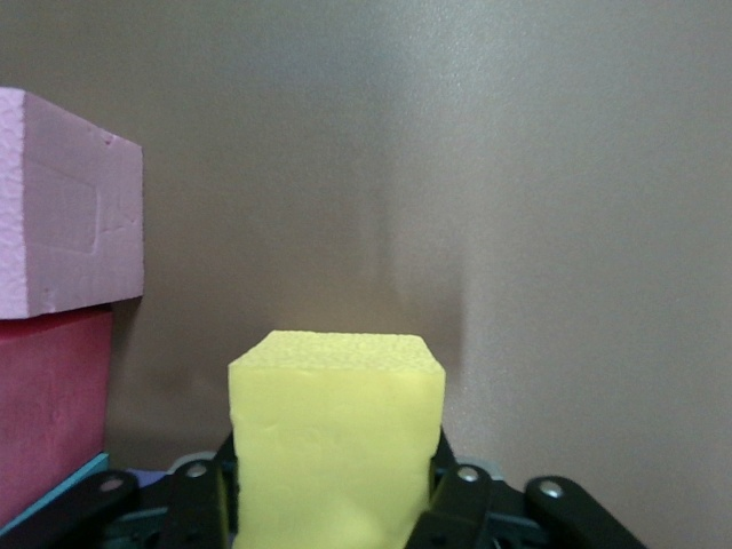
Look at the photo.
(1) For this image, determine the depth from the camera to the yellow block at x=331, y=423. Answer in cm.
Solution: Looks like 12.1 cm.
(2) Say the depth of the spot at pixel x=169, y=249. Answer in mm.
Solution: Looks like 176 mm.
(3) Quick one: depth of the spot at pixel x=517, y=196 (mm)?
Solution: About 174 mm from the camera.
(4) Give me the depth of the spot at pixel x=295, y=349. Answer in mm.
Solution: Approximately 144 mm.
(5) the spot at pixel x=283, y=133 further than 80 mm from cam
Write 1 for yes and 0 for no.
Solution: 1
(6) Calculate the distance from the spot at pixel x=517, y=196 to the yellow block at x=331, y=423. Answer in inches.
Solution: 4.4 in
